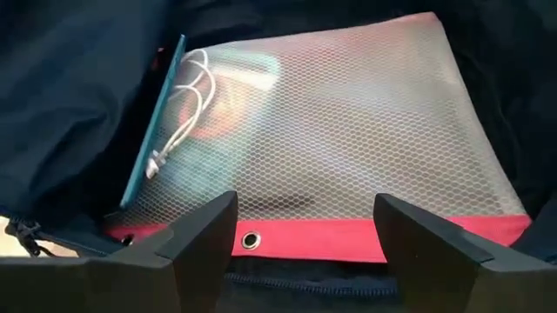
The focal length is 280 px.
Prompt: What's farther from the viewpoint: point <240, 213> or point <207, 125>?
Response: point <207, 125>

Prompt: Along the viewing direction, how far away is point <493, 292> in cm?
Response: around 5.6 centimeters

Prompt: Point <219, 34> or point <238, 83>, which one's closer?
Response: point <238, 83>

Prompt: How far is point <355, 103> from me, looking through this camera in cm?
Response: around 23.4 centimeters

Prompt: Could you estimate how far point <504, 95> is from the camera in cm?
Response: around 20.2 centimeters

